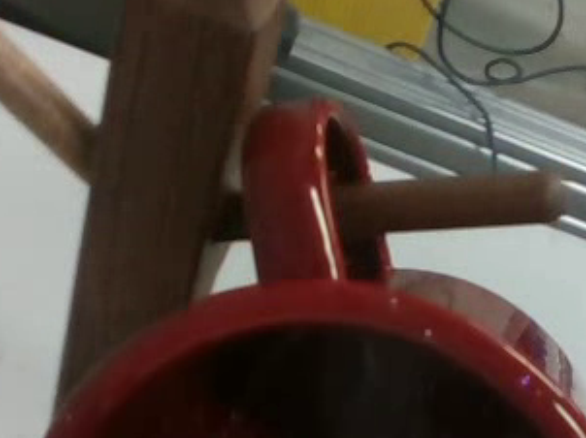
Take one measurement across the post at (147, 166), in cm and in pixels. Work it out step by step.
Actual span ≈ 2.2 cm
Endpoints: (95, 155), (223, 184)
Span in the image = √((223 − 95)² + (184 − 155)²) = 131 px
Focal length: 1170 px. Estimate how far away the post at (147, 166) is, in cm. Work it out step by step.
Distance from the camera = focal length × actual span / span in the image = 1170 × 2.2 / 131 = 19.6 cm
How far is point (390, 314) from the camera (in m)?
0.15
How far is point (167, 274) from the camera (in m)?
0.21
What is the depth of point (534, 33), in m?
2.25
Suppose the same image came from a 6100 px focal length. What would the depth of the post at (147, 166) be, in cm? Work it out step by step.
Distance from the camera = focal length × actual span / span in the image = 6100 × 2.2 / 131 = 102.4 cm
